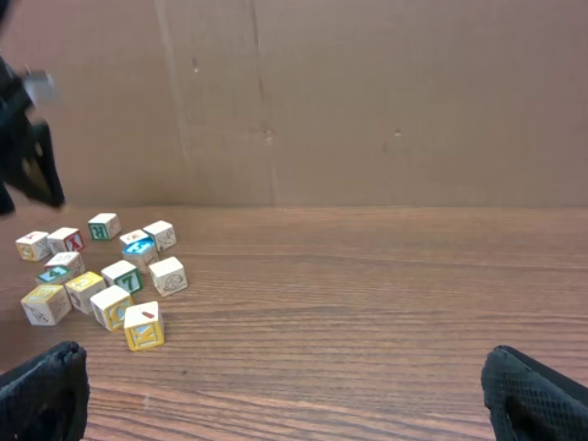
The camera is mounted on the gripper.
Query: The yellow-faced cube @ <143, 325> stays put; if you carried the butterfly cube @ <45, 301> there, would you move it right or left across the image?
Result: right
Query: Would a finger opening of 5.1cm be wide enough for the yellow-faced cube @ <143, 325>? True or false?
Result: True.
